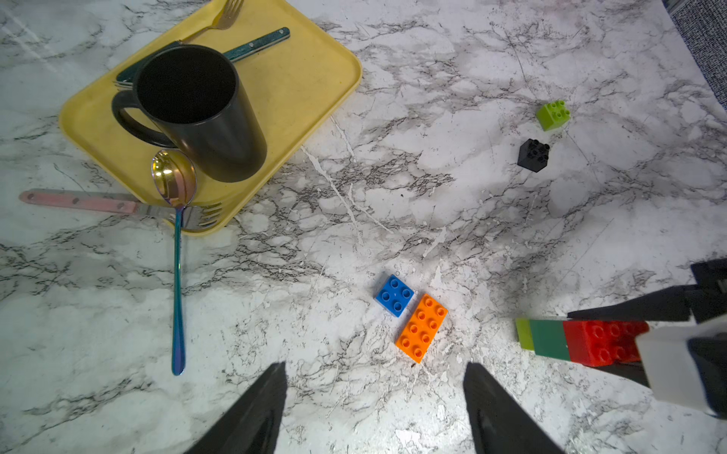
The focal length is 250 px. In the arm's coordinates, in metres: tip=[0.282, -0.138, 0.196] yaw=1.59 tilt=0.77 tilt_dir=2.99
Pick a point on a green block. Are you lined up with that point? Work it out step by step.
Green block: pixel (550, 341)
Spot straight below the gripper: (344, 333)
Error right in the image ≈ 0.184 m
Error up in the image ≈ -0.004 m
Image right, in the arm's axes = (cos(yaw), sin(yaw)) = (cos(1.59), sin(1.59)) = (-0.019, 1.000)
Image up, in the arm's axes = (-sin(yaw), cos(yaw)) = (-1.000, -0.019)
Move = error right × image right + error up × image up = 0.184 × (-0.019, 1.000) + (-0.004) × (-1.000, -0.019) = (0.001, 0.184) m
Goal = tip + move = (0.282, -0.138) + (0.001, 0.184) = (0.283, 0.046) m
Length of the move = √(0.001² + 0.184²) = 0.184 m
Lined up (within 0.02 m)? 0.184 ≥ 0.02, so no
